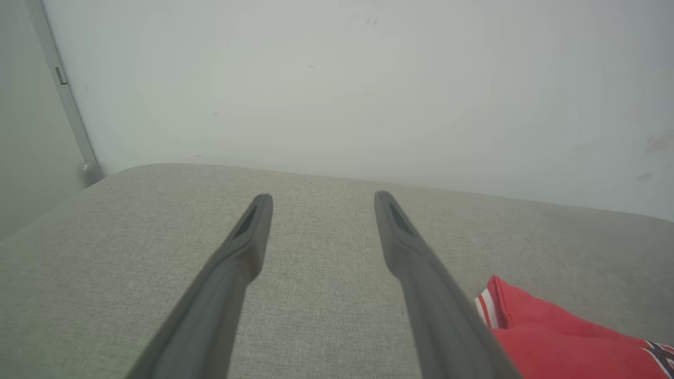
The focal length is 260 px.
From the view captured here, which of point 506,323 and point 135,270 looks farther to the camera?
point 135,270

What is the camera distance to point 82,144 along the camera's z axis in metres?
0.631

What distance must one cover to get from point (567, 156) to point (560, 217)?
0.952 feet

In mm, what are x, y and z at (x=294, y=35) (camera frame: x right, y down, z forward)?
(-81, -286, 506)

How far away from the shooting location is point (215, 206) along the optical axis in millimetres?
342

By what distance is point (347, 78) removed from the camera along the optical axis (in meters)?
0.538

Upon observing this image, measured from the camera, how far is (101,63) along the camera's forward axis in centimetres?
55.3

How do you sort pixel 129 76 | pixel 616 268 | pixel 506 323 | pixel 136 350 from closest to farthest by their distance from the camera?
pixel 136 350, pixel 506 323, pixel 616 268, pixel 129 76

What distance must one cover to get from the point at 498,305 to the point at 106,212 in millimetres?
444

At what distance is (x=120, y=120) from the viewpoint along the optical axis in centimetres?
61.6

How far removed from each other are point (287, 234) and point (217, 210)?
0.103 metres

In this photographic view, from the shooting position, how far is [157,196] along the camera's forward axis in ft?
1.165

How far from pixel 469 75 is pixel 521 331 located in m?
0.490

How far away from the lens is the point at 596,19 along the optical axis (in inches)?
18.42

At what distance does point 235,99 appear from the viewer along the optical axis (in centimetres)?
57.2

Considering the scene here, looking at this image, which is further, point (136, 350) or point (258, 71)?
point (258, 71)

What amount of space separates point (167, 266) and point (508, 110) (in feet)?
2.171

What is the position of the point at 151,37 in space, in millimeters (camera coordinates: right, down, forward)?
(-380, -296, 522)

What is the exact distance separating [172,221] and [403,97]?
47.4 cm

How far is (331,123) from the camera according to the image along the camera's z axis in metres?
0.583

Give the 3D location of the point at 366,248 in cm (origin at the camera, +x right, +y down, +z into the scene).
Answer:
(3.4, 7.7, 29.4)

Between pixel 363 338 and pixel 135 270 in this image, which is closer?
pixel 363 338

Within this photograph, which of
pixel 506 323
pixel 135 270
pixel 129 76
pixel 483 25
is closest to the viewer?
pixel 506 323
